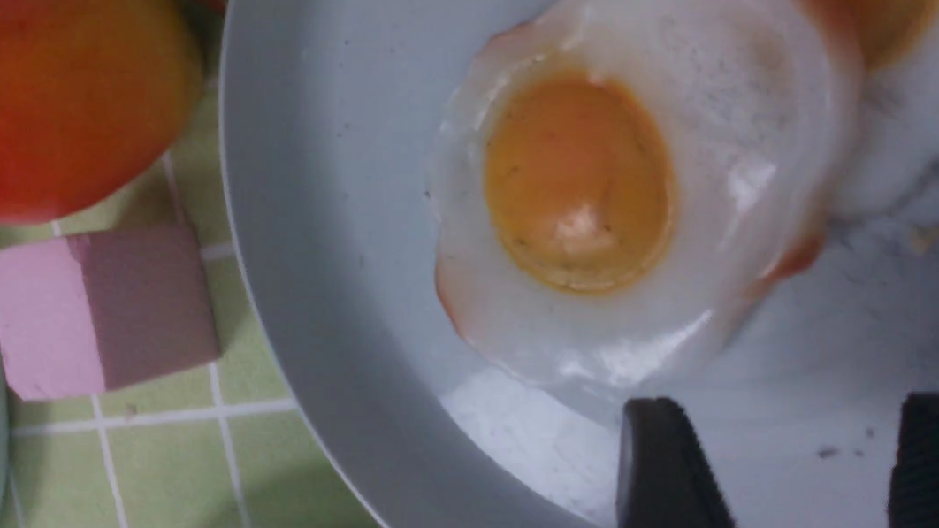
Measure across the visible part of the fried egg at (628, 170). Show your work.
Real span ~ 7.3 cm
Edges: (429, 162), (837, 179)
Apparent span = sqrt((837 - 429)**2 + (179 - 162)**2) = 408 px
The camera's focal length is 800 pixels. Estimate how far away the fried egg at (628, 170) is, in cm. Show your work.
Depth = focal length * real span / apparent span = 800 * 7.3 / 408 = 14.3 cm
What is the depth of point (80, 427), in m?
0.24
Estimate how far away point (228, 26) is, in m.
0.17
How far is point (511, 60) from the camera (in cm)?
14.7
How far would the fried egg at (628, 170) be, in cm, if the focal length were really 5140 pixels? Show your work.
Depth = focal length * real span / apparent span = 5140 * 7.3 / 408 = 92.0 cm
